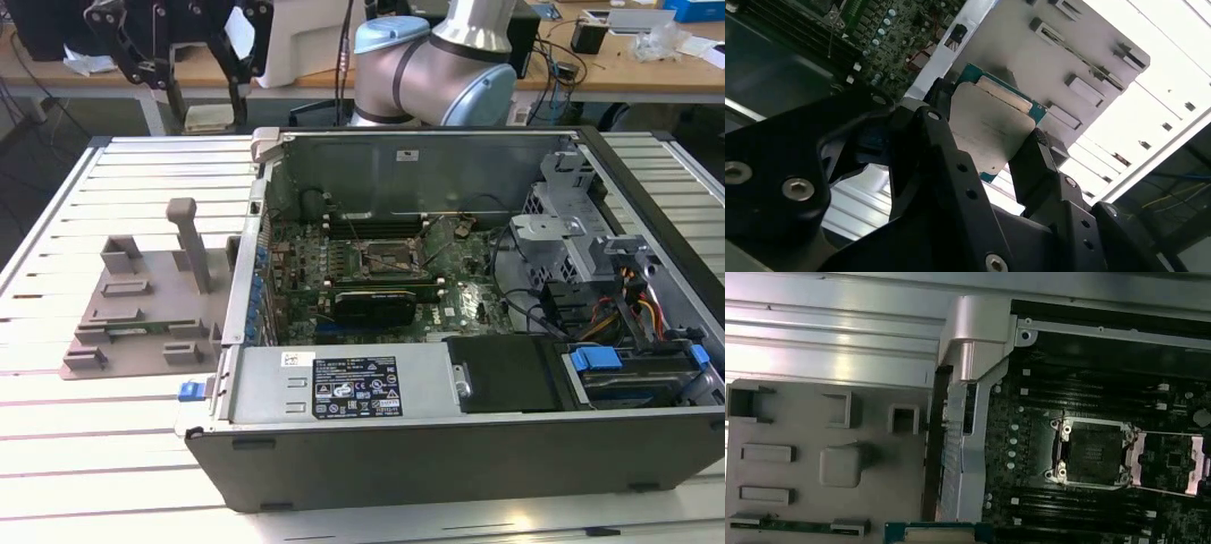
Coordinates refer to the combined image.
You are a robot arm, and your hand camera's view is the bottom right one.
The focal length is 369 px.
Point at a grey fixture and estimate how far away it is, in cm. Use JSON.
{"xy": [798, 476], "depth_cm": 40.4}
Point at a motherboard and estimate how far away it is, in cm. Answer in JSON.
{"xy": [1104, 523], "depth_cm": 40.2}
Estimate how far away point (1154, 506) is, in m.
0.40
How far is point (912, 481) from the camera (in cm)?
40.8
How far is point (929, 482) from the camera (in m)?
0.40
